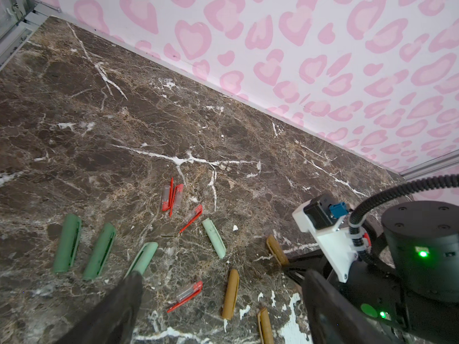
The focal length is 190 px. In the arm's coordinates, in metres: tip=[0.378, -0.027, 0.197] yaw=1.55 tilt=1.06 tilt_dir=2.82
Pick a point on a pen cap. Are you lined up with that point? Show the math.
Pen cap: pixel (101, 250)
Spot straight below the gripper: (154, 285)
Gap right in the image ≈ -0.067 m
Gap up in the image ≈ 0.034 m
Image right, in the arm's axes = (cos(yaw), sin(yaw)) = (cos(1.55), sin(1.55)) = (0.021, 1.000)
Image up, in the arm's axes = (-sin(yaw), cos(yaw)) = (-1.000, 0.021)
Move = gap right × image right + gap up × image up = -0.067 × (0.021, 1.000) + 0.034 × (-1.000, 0.021) = (-0.035, -0.066) m
Goal = tip + move = (0.378, -0.027) + (-0.035, -0.066) = (0.343, -0.093) m
Distance to move = √((-0.035)² + (-0.066)²) = 0.075 m
Lined up (within 0.02 m)? 0.075 ≥ 0.02, so no
